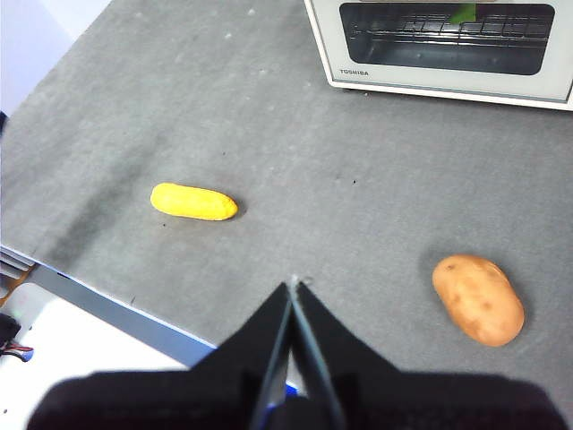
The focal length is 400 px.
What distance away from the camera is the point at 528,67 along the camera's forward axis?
0.445 metres

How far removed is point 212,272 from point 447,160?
32.8 centimetres

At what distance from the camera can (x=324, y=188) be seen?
0.535 metres

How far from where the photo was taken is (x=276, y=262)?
50.2cm

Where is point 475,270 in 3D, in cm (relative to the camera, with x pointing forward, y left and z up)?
(37.3, -16.8, -5.3)

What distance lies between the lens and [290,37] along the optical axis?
2.338 ft

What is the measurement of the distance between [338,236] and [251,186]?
0.156 m

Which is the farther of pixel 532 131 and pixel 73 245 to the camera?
pixel 73 245

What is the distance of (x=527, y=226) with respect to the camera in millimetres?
435

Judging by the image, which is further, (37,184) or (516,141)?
(37,184)

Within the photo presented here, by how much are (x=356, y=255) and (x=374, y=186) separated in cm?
9.7

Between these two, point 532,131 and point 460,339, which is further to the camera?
point 532,131

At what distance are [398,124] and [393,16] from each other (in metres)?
0.135

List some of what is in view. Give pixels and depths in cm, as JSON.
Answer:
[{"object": "brown potato", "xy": [479, 297], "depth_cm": 36.0}, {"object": "oven", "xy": [439, 44], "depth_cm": 51.9}]

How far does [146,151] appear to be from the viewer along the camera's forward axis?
675 millimetres

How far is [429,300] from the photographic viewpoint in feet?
1.401

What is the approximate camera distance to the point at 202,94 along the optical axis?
0.705 meters

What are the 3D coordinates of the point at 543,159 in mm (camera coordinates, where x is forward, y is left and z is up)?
(466, -287, 62)
